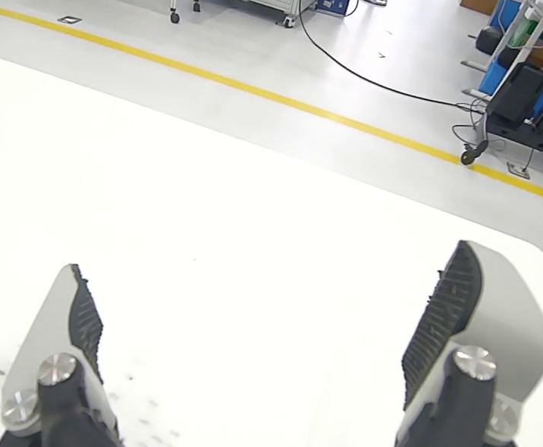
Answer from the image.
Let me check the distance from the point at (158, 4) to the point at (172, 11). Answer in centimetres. 29.7cm
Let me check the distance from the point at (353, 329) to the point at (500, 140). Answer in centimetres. 251.1cm
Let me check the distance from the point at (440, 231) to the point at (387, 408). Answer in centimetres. 24.4cm
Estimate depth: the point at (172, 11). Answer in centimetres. 274.6cm
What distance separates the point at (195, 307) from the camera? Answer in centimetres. 32.0cm
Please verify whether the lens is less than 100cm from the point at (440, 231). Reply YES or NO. YES
